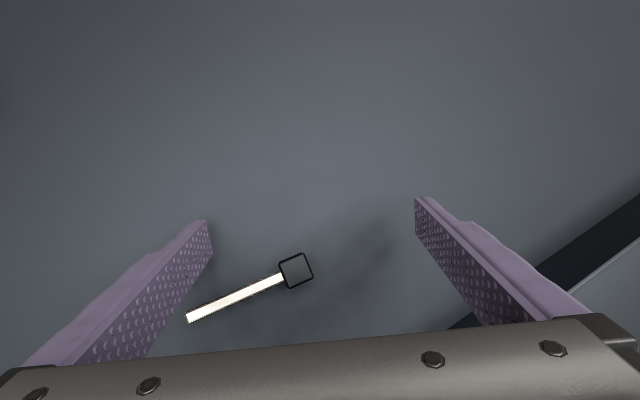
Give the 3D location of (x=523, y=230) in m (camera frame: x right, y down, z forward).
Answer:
(0.157, 0.024, 0.255)

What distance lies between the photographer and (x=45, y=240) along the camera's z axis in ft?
0.655

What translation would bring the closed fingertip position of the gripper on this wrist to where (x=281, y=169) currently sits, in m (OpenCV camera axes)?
(-0.022, -0.038, 0.024)

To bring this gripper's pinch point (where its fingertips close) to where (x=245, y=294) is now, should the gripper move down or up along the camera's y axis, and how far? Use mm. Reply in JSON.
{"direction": "down", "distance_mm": 41}

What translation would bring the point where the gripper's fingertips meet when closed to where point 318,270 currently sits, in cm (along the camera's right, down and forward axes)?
(0.4, 3.1, 1.6)

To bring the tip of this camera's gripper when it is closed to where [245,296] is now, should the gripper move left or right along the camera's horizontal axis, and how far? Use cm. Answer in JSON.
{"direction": "left", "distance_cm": 4.1}

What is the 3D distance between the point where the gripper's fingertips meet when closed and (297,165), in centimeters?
5.0

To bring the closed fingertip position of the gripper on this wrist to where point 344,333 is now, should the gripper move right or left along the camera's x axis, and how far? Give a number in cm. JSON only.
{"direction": "right", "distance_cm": 2.2}

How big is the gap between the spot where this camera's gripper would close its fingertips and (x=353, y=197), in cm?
4.5

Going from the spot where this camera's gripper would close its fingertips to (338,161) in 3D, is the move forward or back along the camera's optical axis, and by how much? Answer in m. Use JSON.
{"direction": "forward", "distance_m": 0.032}

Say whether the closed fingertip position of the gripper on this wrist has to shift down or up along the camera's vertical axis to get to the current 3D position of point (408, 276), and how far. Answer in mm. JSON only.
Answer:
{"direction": "down", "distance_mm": 37}

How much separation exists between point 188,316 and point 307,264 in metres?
0.077

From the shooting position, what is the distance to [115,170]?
21.3 cm

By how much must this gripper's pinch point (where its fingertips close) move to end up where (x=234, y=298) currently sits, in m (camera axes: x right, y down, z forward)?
(-0.047, 0.044, -0.006)

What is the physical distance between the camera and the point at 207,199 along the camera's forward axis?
220 mm

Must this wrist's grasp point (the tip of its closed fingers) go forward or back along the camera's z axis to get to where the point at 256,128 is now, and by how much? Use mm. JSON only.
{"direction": "forward", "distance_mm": 26}

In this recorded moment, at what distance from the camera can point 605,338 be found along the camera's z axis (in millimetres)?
79

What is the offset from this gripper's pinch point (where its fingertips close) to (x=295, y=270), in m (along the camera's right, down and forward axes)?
(-0.010, 0.027, -0.005)
